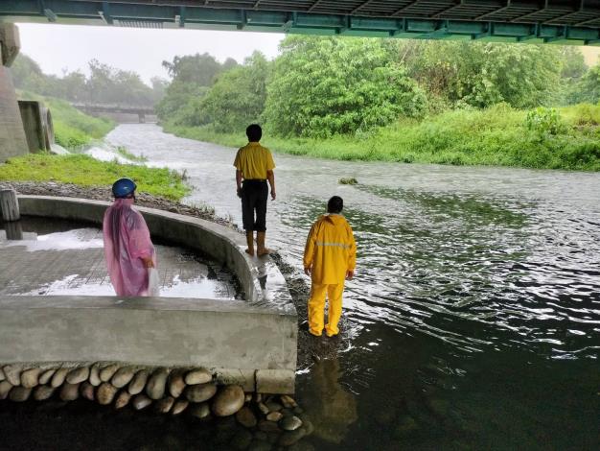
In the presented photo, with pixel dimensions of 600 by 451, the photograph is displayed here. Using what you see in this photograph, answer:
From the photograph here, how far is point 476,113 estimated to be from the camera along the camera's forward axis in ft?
106

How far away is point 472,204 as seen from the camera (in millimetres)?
14773

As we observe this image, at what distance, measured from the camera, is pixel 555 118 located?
92.0 ft

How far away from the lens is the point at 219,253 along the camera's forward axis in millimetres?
7496

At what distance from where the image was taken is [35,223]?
33.7ft

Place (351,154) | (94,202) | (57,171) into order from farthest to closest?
(351,154) > (57,171) > (94,202)

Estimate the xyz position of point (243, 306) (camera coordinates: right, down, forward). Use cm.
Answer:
(-53, 76, 438)

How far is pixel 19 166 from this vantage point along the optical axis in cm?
1752

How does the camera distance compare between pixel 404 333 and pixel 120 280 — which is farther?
pixel 404 333

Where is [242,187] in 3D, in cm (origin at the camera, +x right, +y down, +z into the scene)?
(-81, -53, 649)

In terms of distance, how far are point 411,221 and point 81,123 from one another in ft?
195

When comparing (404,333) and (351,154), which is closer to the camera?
(404,333)

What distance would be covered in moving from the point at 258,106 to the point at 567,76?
44241 mm

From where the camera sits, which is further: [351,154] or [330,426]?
[351,154]

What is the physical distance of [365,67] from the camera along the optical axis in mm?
37969

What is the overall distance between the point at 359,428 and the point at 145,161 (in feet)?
93.3

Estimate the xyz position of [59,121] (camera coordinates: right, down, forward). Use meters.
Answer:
(-27.01, -11.70, 52.56)

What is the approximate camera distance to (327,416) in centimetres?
414

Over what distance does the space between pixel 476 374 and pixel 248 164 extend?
372 cm

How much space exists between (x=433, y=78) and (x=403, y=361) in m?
38.4

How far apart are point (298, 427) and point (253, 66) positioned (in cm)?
5660

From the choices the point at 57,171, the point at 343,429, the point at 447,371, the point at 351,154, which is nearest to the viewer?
the point at 343,429

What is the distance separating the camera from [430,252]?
925 cm
